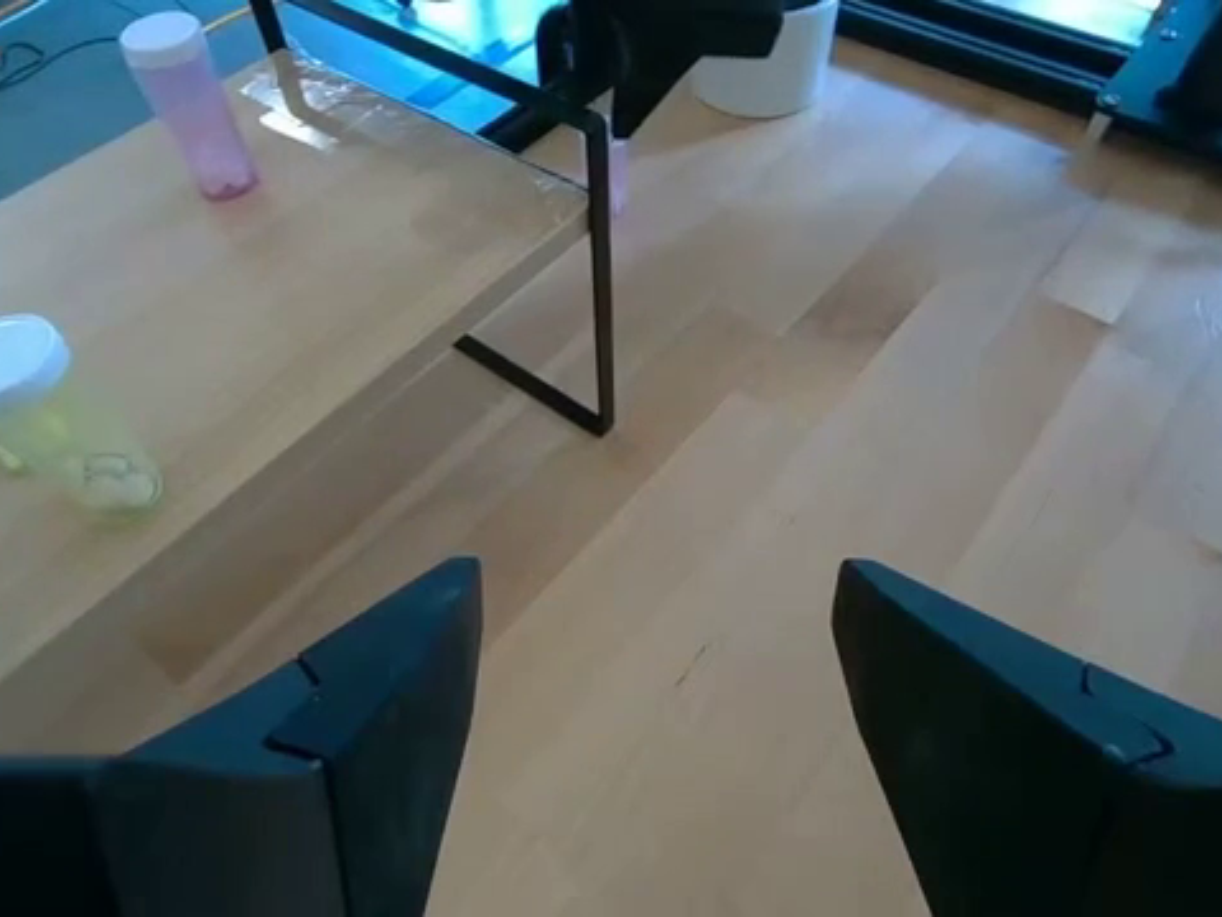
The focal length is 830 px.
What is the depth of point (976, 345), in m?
0.461
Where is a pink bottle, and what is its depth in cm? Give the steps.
Position in the image: (161, 39)
Endpoints: (161, 120), (223, 89)
Apparent size = √((223 − 161)² + (120 − 89)²) = 69 px
Physical size ≈ 2.5 cm
Depth = focal length × physical size ÷ apparent size = 830 × 2.5 ÷ 69 = 30.1 cm
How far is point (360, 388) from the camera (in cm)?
26.5
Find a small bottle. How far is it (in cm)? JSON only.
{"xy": [3, 368], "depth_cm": 19.3}
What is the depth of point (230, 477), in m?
0.247
